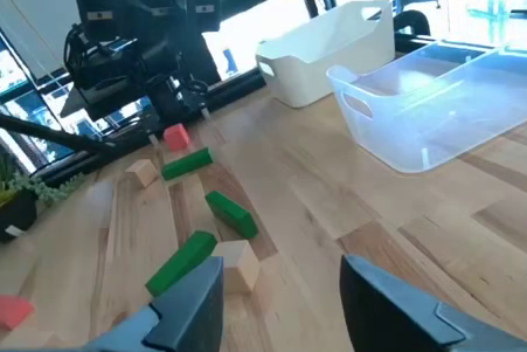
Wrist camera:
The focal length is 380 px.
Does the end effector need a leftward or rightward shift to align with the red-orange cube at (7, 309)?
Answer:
Left, as far as I can tell.
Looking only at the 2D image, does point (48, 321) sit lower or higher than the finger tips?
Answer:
Point (48, 321) is lower in the 2D image.
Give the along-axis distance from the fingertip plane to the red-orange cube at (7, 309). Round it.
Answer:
Estimated 24 centimeters.
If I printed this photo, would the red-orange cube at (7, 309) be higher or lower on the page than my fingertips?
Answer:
The red-orange cube at (7, 309) is lower in the photo.
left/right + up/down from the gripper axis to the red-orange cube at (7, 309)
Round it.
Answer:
The gripper should go 27 centimeters left and 19 centimeters down.
